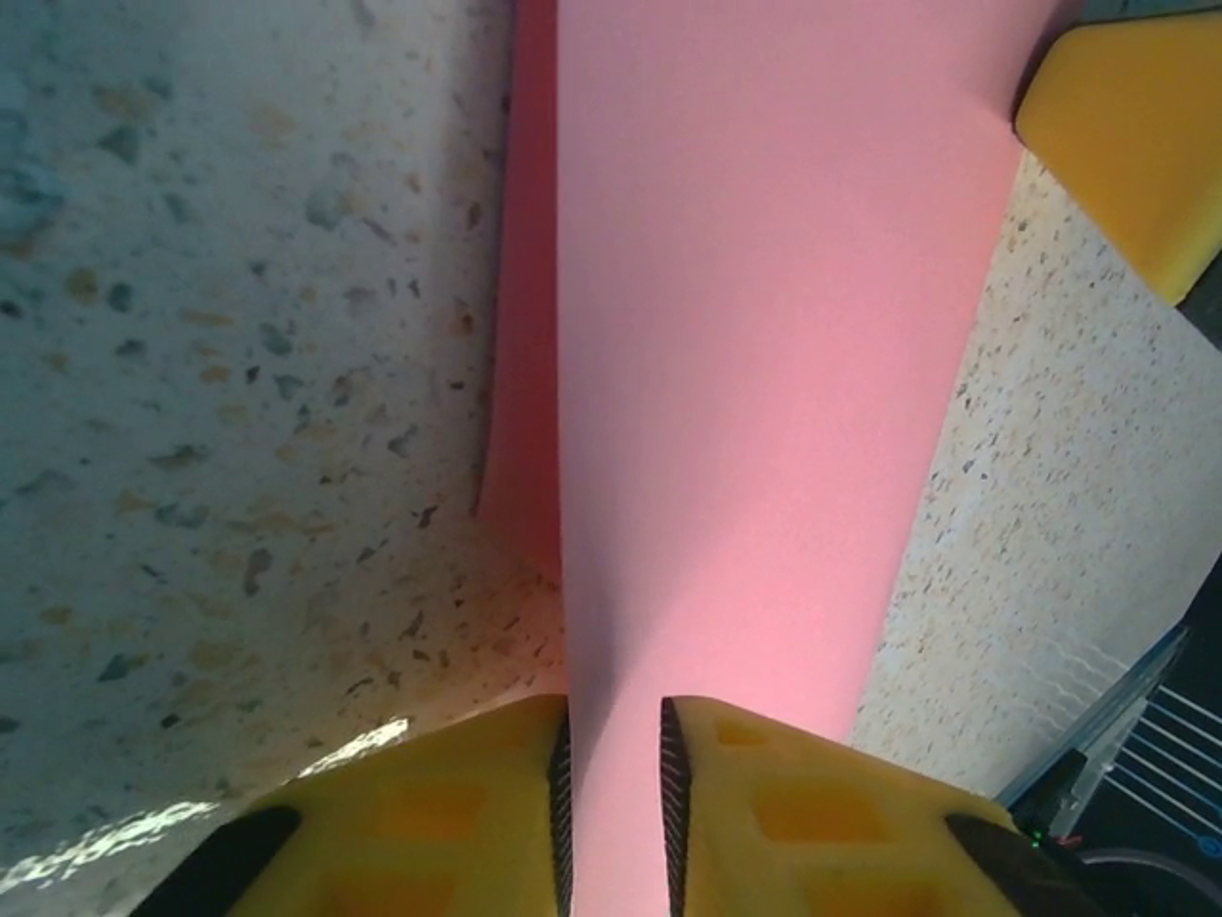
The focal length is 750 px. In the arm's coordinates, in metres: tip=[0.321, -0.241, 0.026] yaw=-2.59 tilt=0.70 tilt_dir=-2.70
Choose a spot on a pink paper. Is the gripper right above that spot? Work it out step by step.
Pink paper: at (787, 170)
Where the gripper would land: (568, 677)
Gap right in the image ≈ 0.036 m
Gap up in the image ≈ 0.061 m
Image right, in the arm's axes = (cos(yaw), sin(yaw)) = (cos(-2.59), sin(-2.59)) = (-0.852, -0.524)
Image up, in the arm's axes = (-sin(yaw), cos(yaw)) = (0.524, -0.852)
Move = gap right × image right + gap up × image up = 0.036 × (-0.852, -0.524) + 0.061 × (0.524, -0.852) = (0.001, -0.071) m
Target = tip + move = (0.321, -0.241) + (0.001, -0.071) = (0.322, -0.312) m
Length of the move = √(0.001² + (-0.071)²) = 0.071 m
Lined up (within 0.02 m)? 0.071 ≥ 0.02, so no
